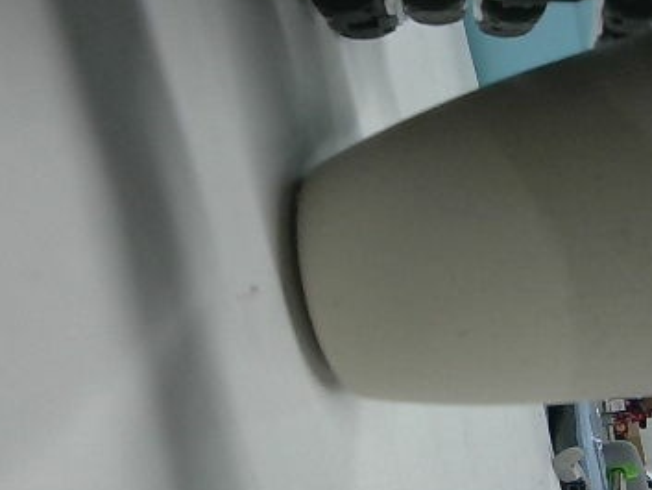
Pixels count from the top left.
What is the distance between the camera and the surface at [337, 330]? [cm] Depth: 16.6 cm.
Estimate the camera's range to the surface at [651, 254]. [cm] 13.4 cm or so.
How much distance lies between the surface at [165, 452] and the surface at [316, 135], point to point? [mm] Roughly 101 mm in a straight line.
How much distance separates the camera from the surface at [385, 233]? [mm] Roughly 156 mm from the viewpoint.
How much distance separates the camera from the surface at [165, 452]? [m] It's about 0.120 m away.
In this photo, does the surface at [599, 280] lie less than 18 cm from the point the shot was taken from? yes
